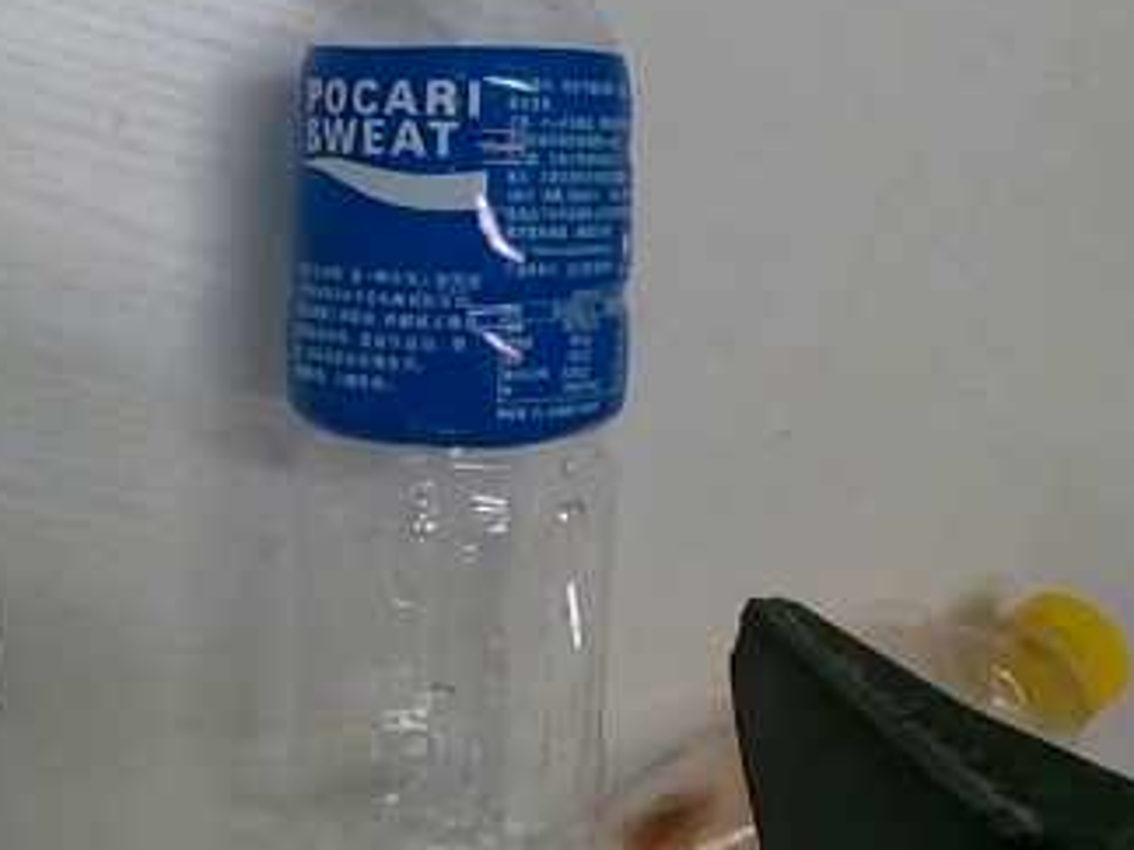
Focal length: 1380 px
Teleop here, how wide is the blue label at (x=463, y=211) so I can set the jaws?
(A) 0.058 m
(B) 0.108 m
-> A
